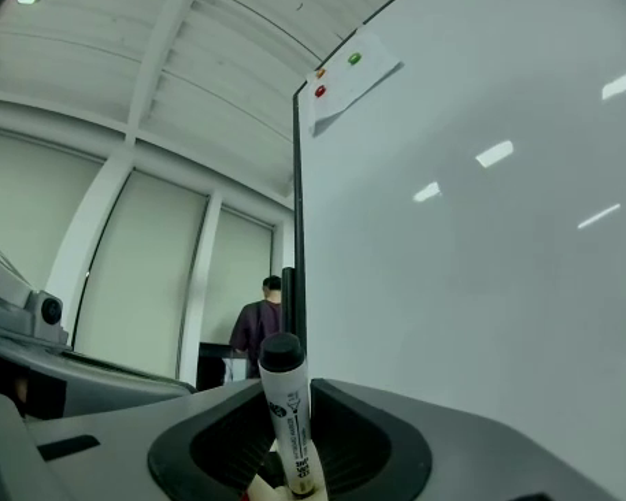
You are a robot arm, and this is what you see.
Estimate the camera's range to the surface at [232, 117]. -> 1.55 meters
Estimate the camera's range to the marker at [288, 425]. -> 0.08 meters
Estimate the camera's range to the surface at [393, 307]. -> 0.15 meters
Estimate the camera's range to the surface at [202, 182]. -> 1.78 meters
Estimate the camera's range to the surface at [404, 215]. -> 0.16 meters
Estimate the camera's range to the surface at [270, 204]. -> 2.23 meters
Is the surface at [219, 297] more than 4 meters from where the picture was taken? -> no
